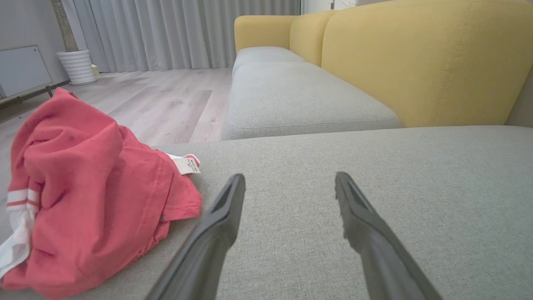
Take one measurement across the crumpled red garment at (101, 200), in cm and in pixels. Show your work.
True size ≈ 15.2 cm
Edge pixels: (83, 291), (117, 123)
Apparent size = √((117 − 83)² + (291 − 123)²) = 171 px
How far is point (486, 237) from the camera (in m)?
0.244
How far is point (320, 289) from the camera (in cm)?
20.3
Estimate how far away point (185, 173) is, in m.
0.285
